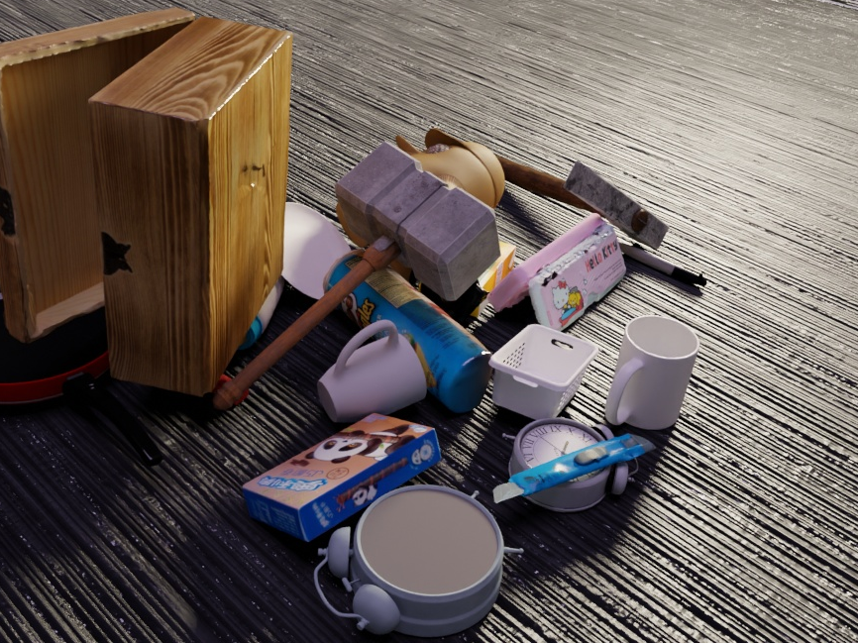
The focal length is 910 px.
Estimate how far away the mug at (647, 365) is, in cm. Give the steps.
Edge pixels: (667, 317), (637, 428)
True size across the line of sight ≈ 11.4 cm
Size in the image = √((667 − 637)² + (428 − 317)²) = 115 px
Distance from the camera = focal length × true size / size in the image = 910 × 11.4 / 115 = 90.2 cm
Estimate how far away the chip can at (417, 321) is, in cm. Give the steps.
Edge pixels: (337, 260), (483, 394)
True size across the line of sight ≈ 21.1 cm
Size in the image = √((483 − 337)² + (394 − 260)²) = 198 px
Distance from the camera = focal length × true size / size in the image = 910 × 21.1 / 198 = 97.0 cm
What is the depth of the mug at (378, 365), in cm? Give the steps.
Edge pixels: (318, 398), (417, 354)
True size across the line of sight ≈ 10.3 cm
Size in the image = √((417 − 318)² + (398 − 354)²) = 108 px
Distance from the camera = focal length × true size / size in the image = 910 × 10.3 / 108 = 86.8 cm
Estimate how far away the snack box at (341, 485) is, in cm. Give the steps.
Edge pixels: (260, 521), (430, 427)
True size across the line of sight ≈ 16.8 cm
Size in the image = √((430 − 260)² + (521 − 427)²) = 194 px
Distance from the camera = focal length × true size / size in the image = 910 × 16.8 / 194 = 78.8 cm
